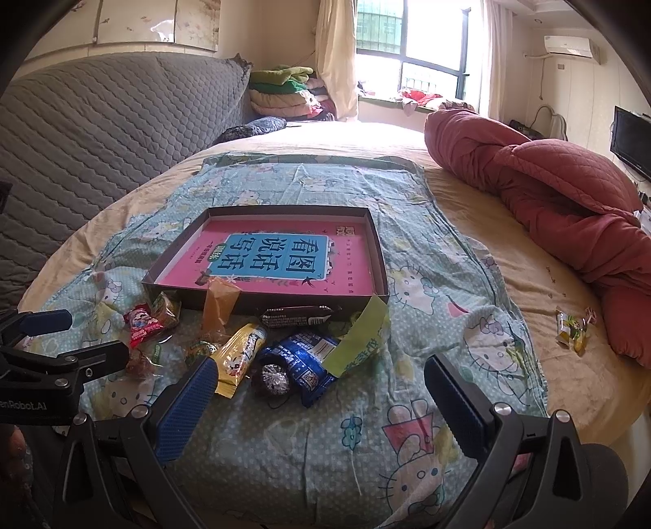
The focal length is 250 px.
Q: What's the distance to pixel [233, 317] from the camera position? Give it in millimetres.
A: Estimated at 267 millimetres.
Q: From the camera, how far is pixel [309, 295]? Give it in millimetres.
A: It's roughly 249 millimetres from the lens.
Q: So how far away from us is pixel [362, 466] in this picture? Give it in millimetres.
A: Looks like 153 millimetres.
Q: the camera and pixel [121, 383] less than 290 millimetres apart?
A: Yes
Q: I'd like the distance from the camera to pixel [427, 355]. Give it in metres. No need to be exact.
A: 0.23 metres from the camera.
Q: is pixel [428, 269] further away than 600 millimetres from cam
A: No
